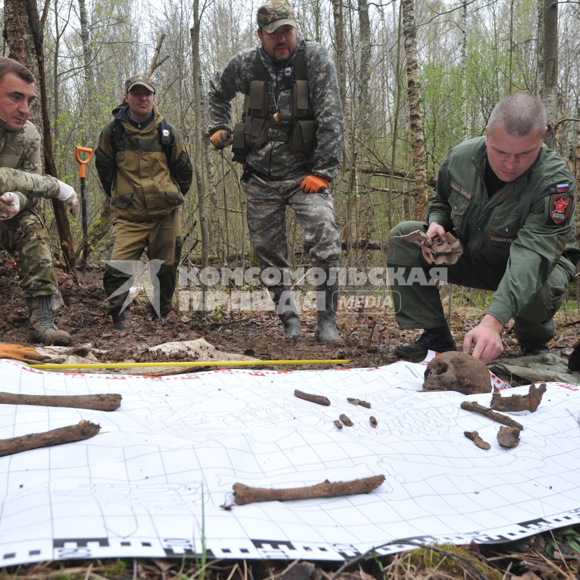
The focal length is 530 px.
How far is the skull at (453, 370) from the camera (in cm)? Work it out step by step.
Edges: (424, 373), (490, 379)
True span ≈ 29.6 cm
Span in the image = √((490 - 424)² + (379 - 373)²) = 66 px
Distance = focal length · true span / span in the image = 530 · 29.6 / 66 = 237.7 cm
